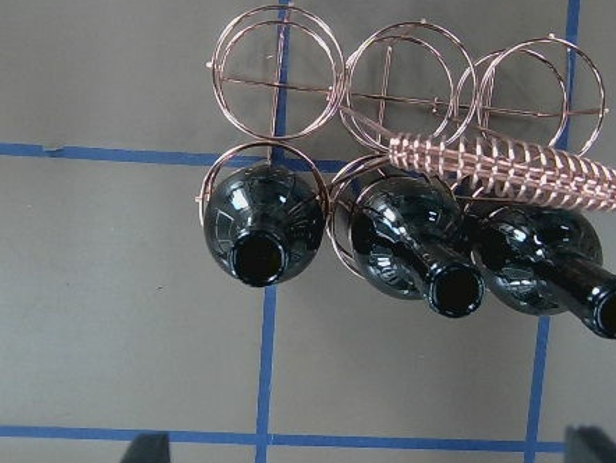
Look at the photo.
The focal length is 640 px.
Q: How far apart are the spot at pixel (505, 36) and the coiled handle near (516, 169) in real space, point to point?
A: approximately 33.7 cm
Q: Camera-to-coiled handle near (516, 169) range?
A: approximately 22.7 cm
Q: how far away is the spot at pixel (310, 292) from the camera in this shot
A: approximately 54.9 cm
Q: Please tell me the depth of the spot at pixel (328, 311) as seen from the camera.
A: approximately 55.2 cm
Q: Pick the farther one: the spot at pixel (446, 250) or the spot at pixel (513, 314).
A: the spot at pixel (513, 314)
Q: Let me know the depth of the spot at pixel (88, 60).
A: approximately 51.3 cm
